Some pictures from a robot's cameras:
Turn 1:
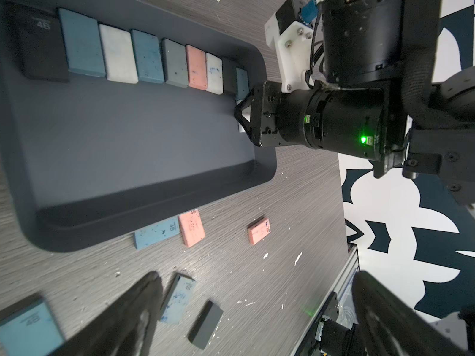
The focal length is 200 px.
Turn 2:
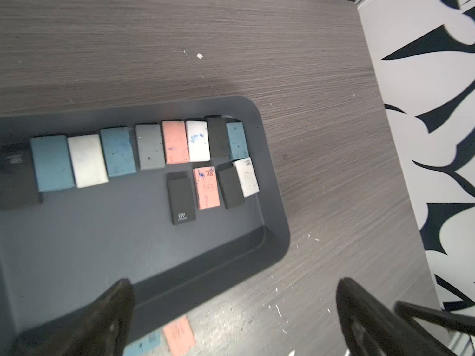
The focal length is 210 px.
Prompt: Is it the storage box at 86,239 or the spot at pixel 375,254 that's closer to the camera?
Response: storage box at 86,239

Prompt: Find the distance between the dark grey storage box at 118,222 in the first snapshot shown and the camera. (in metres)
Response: 0.191

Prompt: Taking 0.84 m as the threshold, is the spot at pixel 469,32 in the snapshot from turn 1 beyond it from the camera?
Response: nope

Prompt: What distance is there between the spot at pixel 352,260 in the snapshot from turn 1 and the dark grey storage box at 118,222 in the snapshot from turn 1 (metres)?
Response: 0.723

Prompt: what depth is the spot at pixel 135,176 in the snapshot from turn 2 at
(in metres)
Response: 0.217

